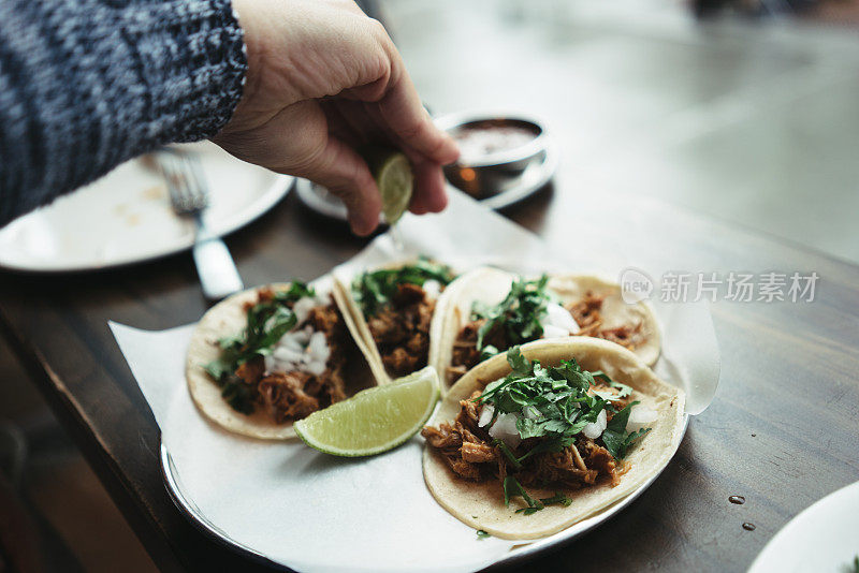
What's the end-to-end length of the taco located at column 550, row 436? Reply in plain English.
The estimate for the length of the taco located at column 550, row 436 is 11.1 centimetres.
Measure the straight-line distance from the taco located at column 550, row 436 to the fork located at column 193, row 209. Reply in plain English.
Going straight from the taco located at column 550, row 436 to the fork located at column 193, row 209 covers 31.4 centimetres.
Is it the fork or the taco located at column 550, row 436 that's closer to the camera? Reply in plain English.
Of the fork and the taco located at column 550, row 436, nearest the camera position is the taco.
